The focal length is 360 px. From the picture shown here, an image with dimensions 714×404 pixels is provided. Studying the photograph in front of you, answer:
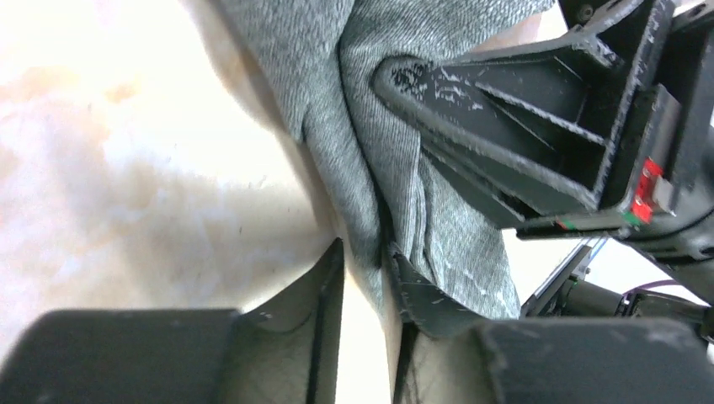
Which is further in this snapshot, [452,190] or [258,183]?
[452,190]

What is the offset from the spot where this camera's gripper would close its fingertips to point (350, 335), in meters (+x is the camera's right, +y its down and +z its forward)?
(-0.006, 0.046, 0.030)

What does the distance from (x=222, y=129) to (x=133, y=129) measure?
0.076 feet

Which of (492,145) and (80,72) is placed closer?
(80,72)

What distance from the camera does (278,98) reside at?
11.0cm

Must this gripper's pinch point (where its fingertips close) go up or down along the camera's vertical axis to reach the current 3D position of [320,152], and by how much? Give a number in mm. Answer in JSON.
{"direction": "up", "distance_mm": 36}

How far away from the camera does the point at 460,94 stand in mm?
124

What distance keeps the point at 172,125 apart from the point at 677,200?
152mm

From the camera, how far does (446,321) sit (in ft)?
0.228

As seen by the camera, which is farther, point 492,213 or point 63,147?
point 492,213

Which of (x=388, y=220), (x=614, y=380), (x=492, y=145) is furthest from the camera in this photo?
(x=388, y=220)

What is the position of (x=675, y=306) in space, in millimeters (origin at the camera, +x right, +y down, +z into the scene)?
(313, 105, 360)

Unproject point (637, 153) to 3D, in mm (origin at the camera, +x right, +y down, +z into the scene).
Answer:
(85, -15, 112)

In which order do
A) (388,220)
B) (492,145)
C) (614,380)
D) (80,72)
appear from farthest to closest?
(388,220), (492,145), (80,72), (614,380)

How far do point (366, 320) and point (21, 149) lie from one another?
150mm

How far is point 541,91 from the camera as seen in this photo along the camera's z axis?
13.5 centimetres

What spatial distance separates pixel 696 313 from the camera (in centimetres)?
34.7

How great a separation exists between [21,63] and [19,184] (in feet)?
0.083

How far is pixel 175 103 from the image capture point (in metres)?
0.095

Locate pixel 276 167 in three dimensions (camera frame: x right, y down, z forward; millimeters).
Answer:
(-29, -11, 123)

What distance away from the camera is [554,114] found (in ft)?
0.445

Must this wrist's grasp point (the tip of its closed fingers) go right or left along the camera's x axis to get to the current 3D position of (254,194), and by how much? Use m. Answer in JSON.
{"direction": "left", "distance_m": 0.036}

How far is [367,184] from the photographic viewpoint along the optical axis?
13.6 cm

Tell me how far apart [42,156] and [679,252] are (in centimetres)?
22.3

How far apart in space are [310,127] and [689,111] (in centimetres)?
12.6

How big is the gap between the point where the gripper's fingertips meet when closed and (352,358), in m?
0.071

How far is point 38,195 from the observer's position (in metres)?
0.080
